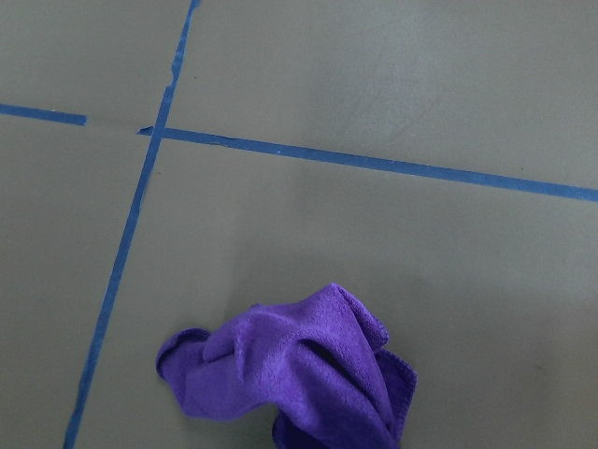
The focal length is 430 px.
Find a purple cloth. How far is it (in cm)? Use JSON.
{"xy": [310, 357], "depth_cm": 24.3}
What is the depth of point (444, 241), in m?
0.344
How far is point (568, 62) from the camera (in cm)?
36.8
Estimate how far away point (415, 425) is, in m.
0.316
